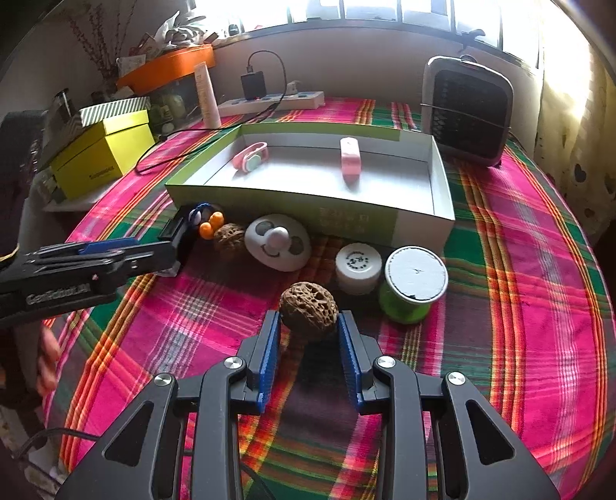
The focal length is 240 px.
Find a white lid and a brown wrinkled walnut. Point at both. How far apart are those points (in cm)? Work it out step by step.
White lid: pixel (415, 273), depth ~ 10.9 cm
Brown wrinkled walnut: pixel (308, 309), depth ~ 10.9 cm
Gap in the image plane ~ 5.6 cm
Depth gap = 10.9 - 10.9 = 0.0 cm
Distance = sqrt(gap in the image plane**2 + depth gap**2) = sqrt(5.6**2 + 0.0**2) = 5.6 cm
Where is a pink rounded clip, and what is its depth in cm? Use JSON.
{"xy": [246, 160], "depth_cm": 23.5}
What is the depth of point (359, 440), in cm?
8.6
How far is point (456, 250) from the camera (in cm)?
15.1
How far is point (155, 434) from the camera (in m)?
0.04
